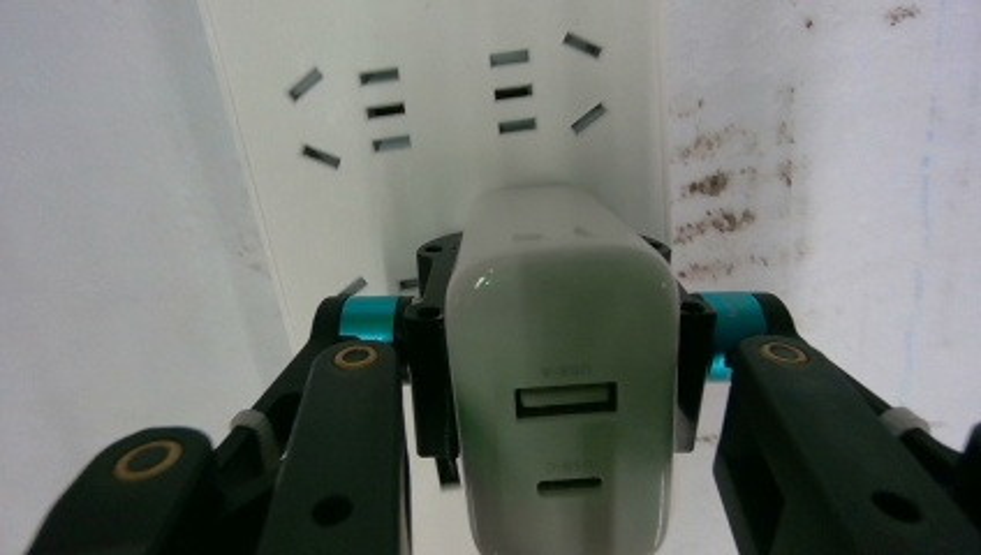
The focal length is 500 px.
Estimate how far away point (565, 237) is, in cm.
6.5
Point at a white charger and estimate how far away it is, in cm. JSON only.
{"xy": [563, 382], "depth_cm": 6.7}
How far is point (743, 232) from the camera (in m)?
0.14
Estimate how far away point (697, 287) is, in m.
0.14
